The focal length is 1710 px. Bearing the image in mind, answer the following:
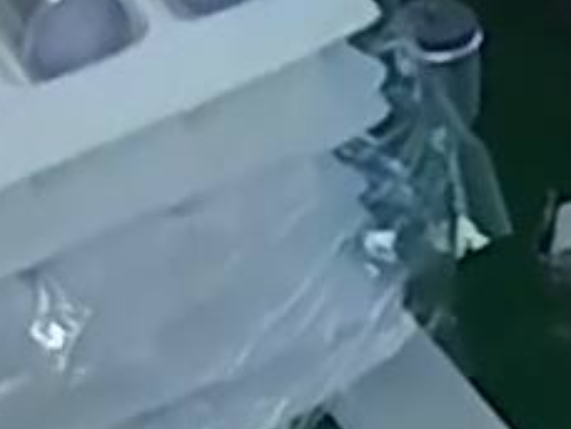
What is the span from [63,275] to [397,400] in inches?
4.60

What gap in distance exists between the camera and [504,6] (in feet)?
2.09

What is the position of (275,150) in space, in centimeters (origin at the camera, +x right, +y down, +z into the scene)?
(-0.3, -1.6, 43.9)

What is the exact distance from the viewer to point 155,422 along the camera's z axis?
0.46 metres

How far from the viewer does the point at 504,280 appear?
1.766 ft

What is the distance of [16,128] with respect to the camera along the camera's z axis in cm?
40.1

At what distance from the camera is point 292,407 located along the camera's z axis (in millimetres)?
474

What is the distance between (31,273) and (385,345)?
113 mm

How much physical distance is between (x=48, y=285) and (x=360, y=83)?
9.5cm

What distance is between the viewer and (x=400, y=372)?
492 mm

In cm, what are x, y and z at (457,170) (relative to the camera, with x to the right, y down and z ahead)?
(4.6, -1.2, 45.8)

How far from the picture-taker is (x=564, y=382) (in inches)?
20.84

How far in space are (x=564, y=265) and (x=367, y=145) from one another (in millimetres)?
119

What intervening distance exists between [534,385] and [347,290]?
90mm

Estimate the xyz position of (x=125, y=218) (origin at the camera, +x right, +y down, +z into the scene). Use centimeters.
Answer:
(-4.0, 0.1, 42.5)

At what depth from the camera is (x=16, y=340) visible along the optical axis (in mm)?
427

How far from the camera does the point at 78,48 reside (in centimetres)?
42.4
